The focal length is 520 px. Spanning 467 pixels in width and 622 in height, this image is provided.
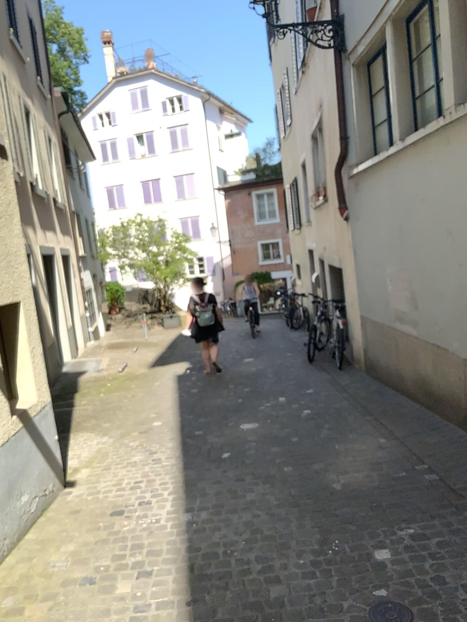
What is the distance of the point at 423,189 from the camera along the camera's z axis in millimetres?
4484

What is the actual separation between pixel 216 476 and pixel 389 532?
58.6 inches

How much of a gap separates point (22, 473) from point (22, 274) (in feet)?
4.61

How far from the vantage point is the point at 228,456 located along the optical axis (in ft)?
14.5

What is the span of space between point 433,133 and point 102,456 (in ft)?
13.1

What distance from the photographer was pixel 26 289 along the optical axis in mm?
3912

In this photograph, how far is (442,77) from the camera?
408cm

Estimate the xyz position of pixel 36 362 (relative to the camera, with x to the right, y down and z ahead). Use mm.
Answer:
(-1562, 417, 4125)

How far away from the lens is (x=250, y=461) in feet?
13.9

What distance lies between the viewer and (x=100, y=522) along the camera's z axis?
341 centimetres

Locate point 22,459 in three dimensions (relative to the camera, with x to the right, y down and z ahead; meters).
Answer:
(-1.41, 1.00, 3.48)

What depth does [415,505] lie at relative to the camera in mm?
3182

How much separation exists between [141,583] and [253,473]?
4.75 feet

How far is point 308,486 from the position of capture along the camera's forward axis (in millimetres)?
3631

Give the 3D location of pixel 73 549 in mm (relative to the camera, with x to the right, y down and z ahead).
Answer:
(-955, 1420, 3092)

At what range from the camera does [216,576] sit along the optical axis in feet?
8.74

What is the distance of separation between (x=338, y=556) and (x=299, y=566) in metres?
0.21
